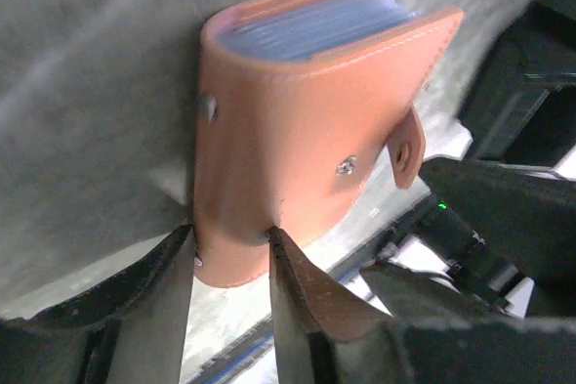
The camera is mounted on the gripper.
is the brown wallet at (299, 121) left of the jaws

nope

